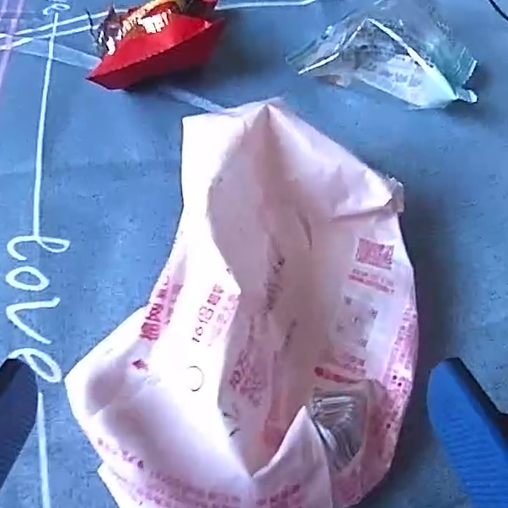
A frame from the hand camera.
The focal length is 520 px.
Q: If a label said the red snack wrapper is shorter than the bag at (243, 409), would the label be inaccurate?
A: no
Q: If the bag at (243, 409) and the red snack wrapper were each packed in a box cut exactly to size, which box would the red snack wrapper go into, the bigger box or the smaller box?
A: the smaller box
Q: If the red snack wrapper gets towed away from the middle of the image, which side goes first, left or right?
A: left
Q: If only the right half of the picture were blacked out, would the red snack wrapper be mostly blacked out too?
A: no
